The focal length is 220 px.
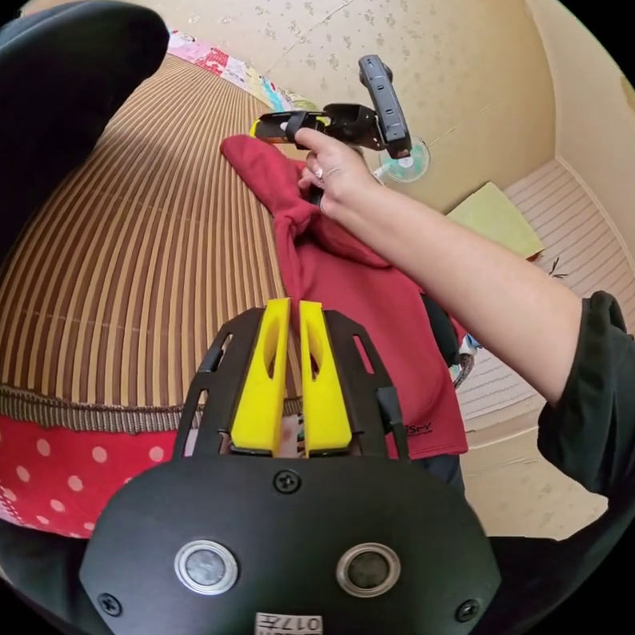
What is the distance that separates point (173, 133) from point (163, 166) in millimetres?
105

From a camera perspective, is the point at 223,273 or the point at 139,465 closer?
the point at 139,465

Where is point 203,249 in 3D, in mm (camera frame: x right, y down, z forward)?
(-107, -65, 190)

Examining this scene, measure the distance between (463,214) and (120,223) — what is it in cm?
351.8

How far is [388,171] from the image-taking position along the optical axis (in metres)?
1.745

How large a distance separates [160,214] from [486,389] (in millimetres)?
3666

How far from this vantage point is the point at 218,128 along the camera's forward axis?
0.313 m

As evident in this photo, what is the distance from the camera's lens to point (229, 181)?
0.265 metres

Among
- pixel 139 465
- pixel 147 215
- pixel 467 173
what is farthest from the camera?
pixel 467 173

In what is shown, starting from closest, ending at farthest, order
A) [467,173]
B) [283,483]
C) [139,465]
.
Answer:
[283,483] → [139,465] → [467,173]

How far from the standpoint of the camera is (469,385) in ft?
9.051

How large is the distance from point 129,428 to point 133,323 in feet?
0.226

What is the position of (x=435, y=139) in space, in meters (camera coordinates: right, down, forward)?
(1.279, -1.813, 1.725)

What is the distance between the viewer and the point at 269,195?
28.0 cm

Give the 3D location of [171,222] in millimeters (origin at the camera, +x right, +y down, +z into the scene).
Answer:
(-137, -89, 173)

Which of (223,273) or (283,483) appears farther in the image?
(223,273)

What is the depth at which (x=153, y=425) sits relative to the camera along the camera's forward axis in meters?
0.105

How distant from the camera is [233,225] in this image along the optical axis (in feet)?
0.775

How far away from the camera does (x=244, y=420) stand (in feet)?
0.219

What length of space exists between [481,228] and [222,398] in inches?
133.28

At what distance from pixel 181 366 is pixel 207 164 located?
27.8cm

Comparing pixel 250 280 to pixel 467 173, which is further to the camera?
pixel 467 173

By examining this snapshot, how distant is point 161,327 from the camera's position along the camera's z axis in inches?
5.28
